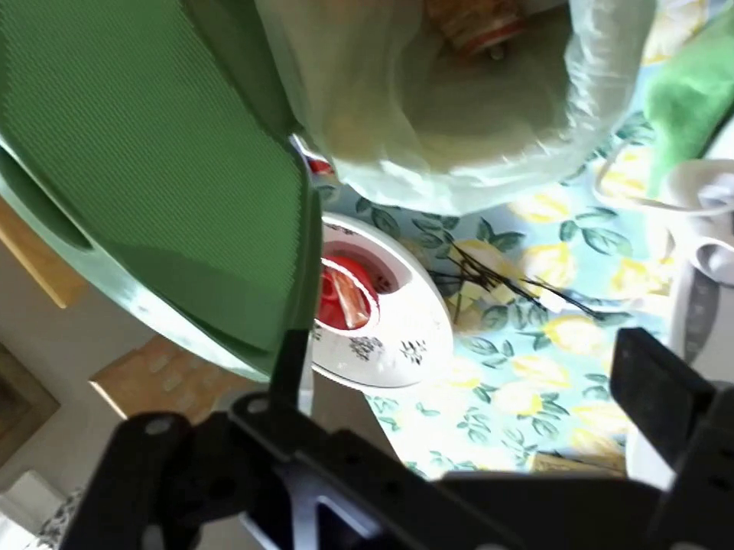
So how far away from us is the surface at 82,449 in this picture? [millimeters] 1371
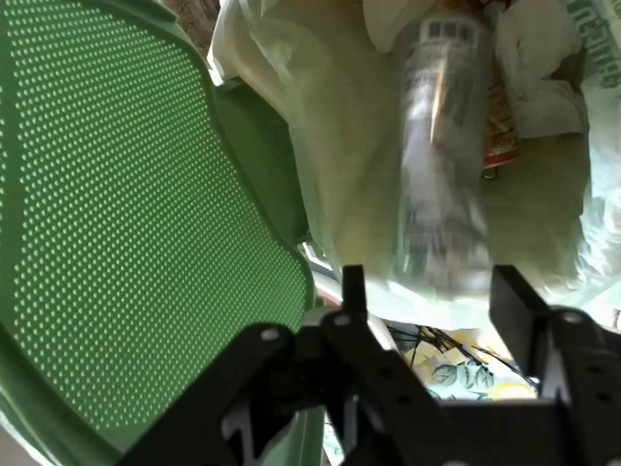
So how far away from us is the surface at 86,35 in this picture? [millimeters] 205
